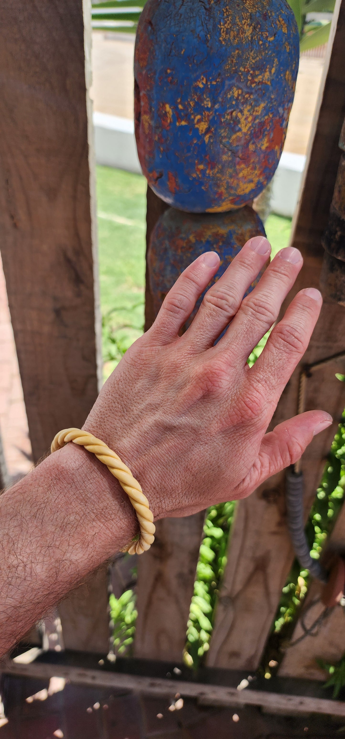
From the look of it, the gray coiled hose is 62.8 cm from the camera.
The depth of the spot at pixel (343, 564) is 66.7 cm.
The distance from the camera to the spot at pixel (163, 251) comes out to 42.7 cm.
